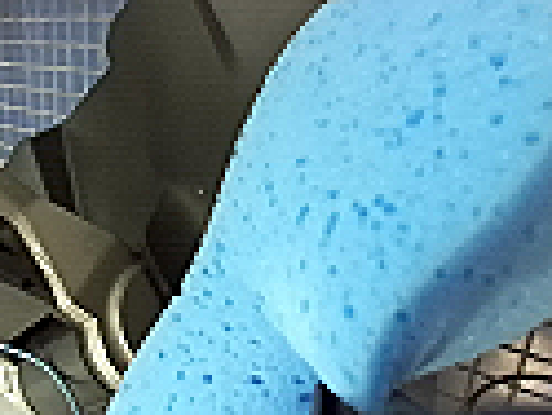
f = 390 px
> In the actual world, the spot at (99,112) is how far from the spot at (41,81) (centimetres)? A rough figure will do.
57 cm
> I need to know which of the spot at (41,81) and the spot at (99,262) is farther from the camera.
the spot at (41,81)
> What is the distance between the camera and the spot at (81,156) (centimetres)? A rough figure will do.
48 cm
> How far off is the spot at (99,112) from whoever took this picture (centimetres)? A rough figure will do.
45 cm
> Can you tell me which is farther away, the spot at (117,249) or the spot at (77,147)?
the spot at (77,147)
> What depth does the camera see the spot at (24,320) at (centimetres)? A rough figure will do.
31 cm
